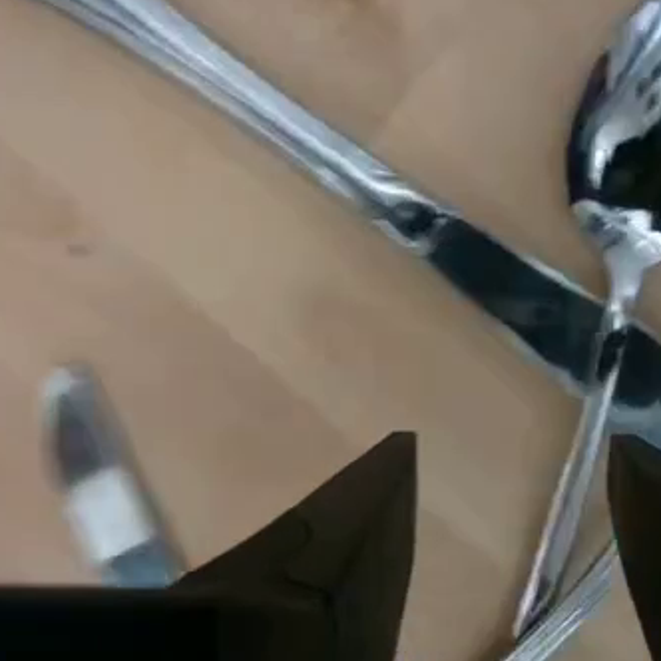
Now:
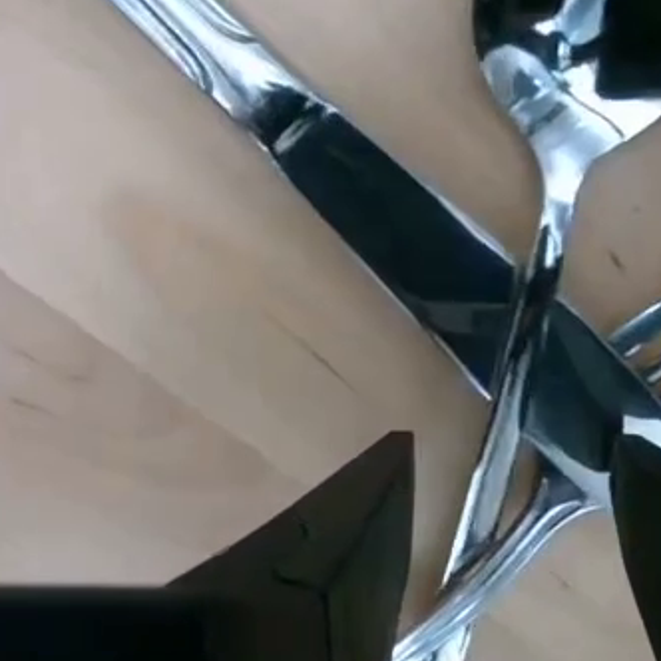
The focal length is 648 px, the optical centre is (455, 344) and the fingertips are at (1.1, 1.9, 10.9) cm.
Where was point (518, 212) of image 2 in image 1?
[598, 291]
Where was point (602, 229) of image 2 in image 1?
out of view
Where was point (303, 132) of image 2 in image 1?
[435, 232]
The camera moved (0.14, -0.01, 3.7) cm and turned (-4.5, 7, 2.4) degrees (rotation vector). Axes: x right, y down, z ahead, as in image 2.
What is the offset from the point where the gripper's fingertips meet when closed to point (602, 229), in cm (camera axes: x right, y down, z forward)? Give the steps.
Match in image 1: out of view, so can't triangulate
Depth ≈ 10.3 cm
Right of the camera = (x - centre x) * depth / focal length = (602 - 455) * 10.3 / 648 = 2.3 cm
Down from the camera = (y - centre y) * depth / focal length = (229 - 344) * 10.3 / 648 = -1.8 cm
From the fingertips = (right, down, depth) - fingertips = (2.3, -1.8, 10.3) - (1.1, 1.9, 10.9) = (1.2, -3.7, -0.6) cm
Between the fingers? no
